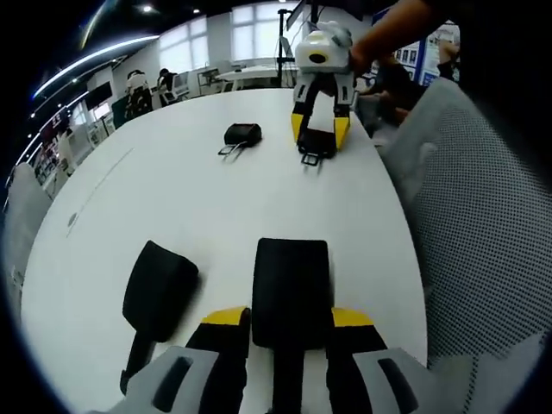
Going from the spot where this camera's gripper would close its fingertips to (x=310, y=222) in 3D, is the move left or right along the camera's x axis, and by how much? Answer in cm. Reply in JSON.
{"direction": "right", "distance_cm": 2.1}

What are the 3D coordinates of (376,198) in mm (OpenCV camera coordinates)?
(104, -25, 187)

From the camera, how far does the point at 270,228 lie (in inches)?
6.54

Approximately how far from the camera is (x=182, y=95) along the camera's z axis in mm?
2541

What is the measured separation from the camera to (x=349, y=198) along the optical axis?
0.188m

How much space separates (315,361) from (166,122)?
2.144 feet

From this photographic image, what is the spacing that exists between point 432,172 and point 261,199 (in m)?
0.210

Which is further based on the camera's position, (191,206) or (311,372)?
(191,206)

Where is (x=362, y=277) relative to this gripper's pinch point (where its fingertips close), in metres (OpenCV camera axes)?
(0.060, -0.012, 0.018)

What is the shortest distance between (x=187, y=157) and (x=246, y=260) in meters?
0.216

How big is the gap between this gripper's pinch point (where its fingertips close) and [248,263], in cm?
5.0

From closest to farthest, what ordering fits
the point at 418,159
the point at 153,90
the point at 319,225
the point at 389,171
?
1. the point at 319,225
2. the point at 418,159
3. the point at 389,171
4. the point at 153,90

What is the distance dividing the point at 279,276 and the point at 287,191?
0.372 feet

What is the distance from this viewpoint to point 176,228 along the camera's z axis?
16.7 cm

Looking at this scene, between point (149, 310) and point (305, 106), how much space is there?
1.016 ft

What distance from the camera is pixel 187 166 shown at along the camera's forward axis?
0.778 feet

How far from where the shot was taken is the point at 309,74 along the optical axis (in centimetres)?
22.1

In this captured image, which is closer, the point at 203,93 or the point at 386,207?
the point at 386,207

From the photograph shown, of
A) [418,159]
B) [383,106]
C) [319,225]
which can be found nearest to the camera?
[319,225]

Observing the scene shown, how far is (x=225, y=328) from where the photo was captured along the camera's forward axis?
0.249ft

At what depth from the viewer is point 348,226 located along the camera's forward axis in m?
0.165

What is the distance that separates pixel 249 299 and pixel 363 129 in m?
0.352

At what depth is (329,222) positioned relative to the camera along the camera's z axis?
16.9 cm

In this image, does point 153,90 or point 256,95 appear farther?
point 153,90

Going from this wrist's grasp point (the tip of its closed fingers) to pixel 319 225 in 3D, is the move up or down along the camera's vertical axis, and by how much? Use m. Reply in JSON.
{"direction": "up", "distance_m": 0.054}

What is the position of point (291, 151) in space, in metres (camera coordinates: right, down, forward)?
(0.010, -0.099, 0.247)

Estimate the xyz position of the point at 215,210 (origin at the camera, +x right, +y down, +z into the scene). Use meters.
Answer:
(-0.073, -0.011, 0.182)
